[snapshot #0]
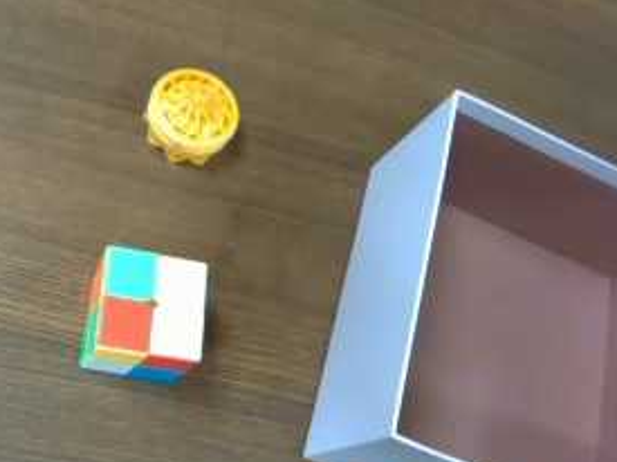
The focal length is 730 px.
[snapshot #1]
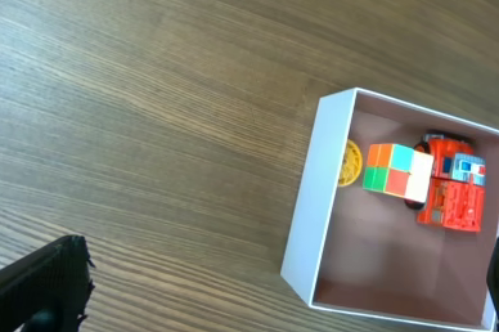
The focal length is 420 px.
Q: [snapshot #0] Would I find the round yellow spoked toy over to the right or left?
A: Left
